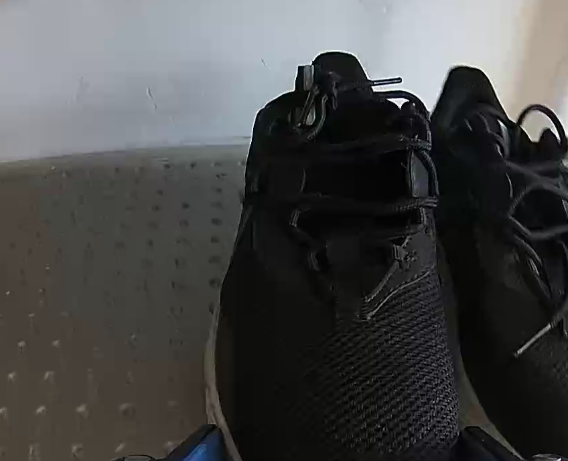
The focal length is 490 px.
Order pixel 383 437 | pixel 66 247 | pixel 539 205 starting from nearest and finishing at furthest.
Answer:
pixel 383 437, pixel 539 205, pixel 66 247

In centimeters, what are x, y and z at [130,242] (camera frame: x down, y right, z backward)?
(0.5, -8.4, -26.3)

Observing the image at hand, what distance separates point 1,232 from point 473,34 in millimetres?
358

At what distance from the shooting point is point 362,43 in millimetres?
348

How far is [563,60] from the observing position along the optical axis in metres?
0.36

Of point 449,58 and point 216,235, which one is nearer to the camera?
point 216,235

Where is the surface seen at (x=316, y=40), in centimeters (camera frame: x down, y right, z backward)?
(-14.0, 2.0, -34.4)

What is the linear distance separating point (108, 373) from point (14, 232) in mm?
135

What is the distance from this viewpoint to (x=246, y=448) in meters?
0.12

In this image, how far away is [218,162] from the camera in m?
0.34

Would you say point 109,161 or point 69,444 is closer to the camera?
point 69,444

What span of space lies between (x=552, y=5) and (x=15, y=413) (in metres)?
0.44

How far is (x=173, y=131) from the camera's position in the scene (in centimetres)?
37.2

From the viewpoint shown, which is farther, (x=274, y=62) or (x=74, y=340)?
(x=274, y=62)

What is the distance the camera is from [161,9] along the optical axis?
32.1 centimetres

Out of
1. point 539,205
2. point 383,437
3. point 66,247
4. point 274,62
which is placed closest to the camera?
point 383,437

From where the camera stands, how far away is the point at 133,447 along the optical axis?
163 mm

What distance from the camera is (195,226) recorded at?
27.5 centimetres

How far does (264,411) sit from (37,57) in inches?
12.85

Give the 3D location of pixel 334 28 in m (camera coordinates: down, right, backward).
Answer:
(-0.149, 0.032, -0.341)

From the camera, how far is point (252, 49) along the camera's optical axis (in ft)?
1.13

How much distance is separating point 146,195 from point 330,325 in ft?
0.67

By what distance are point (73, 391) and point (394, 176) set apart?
14.8 centimetres
